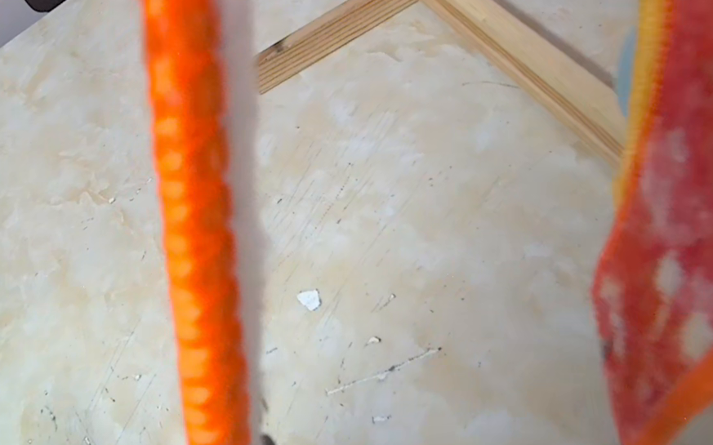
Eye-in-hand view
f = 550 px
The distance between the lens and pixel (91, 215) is 37cm.
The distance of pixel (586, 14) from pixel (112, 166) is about 33cm.
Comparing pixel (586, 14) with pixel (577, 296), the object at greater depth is pixel (586, 14).
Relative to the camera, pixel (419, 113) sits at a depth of 36cm.
